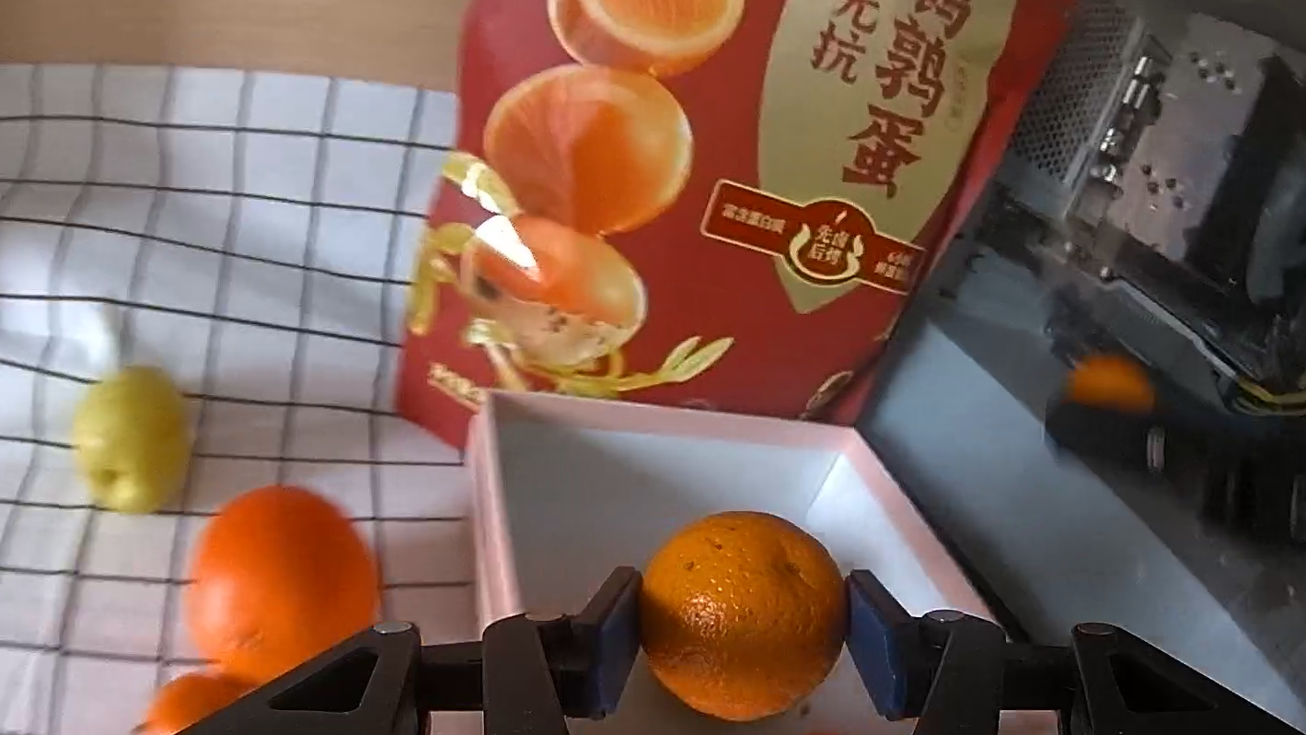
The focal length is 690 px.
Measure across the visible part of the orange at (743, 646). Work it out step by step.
True span ≈ 4.2 cm
Endpoints: (743, 512), (743, 720)
Apparent span = 720 - 512 = 208 px
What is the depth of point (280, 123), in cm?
26.5
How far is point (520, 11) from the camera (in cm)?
23.1
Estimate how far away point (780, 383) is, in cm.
33.8
